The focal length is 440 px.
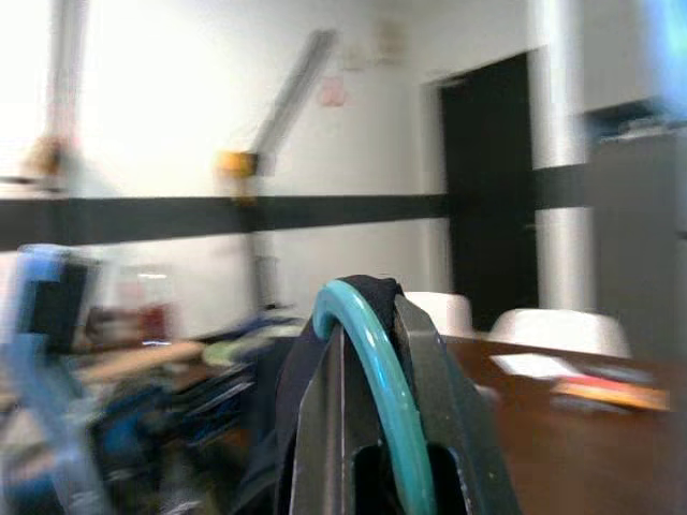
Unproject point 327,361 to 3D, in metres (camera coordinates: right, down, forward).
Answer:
(-0.003, 0.020, 0.078)

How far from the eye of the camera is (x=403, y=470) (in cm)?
6.2

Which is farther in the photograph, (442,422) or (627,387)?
(627,387)

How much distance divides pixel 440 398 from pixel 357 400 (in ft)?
0.04

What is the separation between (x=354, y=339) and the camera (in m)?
0.08

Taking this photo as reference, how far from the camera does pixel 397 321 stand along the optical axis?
0.09 metres

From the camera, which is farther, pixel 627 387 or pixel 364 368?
pixel 627 387

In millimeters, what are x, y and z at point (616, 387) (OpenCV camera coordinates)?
(532, 264, 847)

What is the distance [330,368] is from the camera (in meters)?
0.08

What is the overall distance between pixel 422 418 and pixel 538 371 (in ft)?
3.31

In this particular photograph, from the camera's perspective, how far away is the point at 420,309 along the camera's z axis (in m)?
0.10

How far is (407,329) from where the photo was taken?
3.46 inches

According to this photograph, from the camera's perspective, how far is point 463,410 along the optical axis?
0.236 ft

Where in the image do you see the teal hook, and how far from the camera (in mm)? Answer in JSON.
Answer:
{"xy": [376, 365], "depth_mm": 71}

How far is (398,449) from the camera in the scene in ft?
0.21
